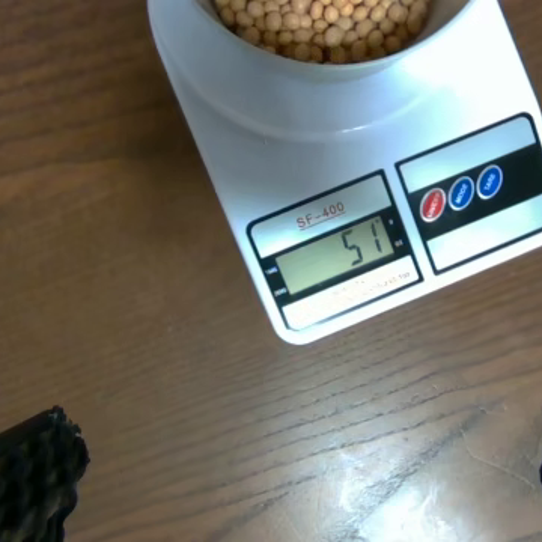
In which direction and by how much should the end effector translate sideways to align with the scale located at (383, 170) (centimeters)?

right: 3.1 cm

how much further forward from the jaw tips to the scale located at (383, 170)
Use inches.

about 5.9 in

